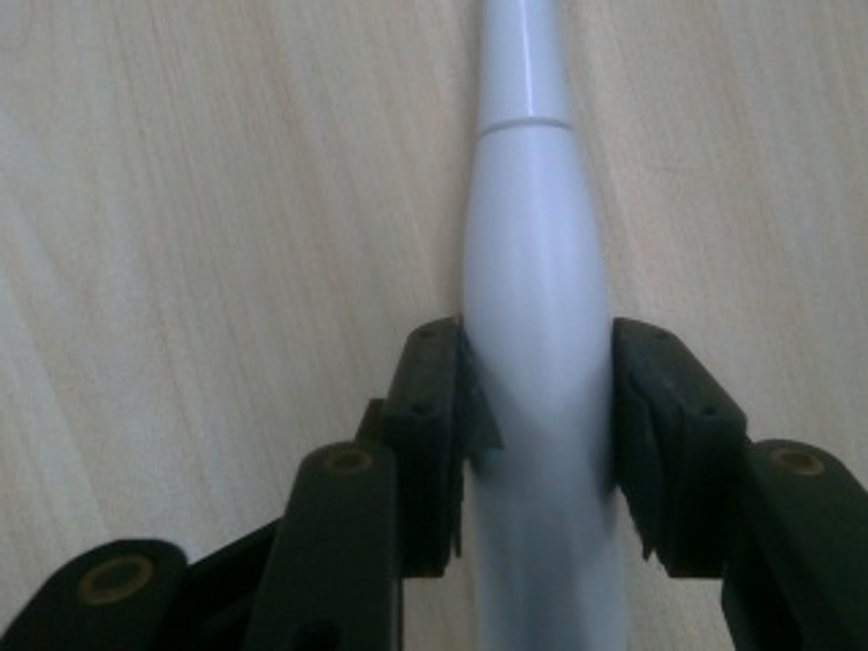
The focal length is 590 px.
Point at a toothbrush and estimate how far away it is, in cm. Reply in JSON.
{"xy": [535, 318], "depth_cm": 8.3}
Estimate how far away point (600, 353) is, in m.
0.086
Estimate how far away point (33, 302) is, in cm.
11.3
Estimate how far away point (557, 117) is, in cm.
8.5
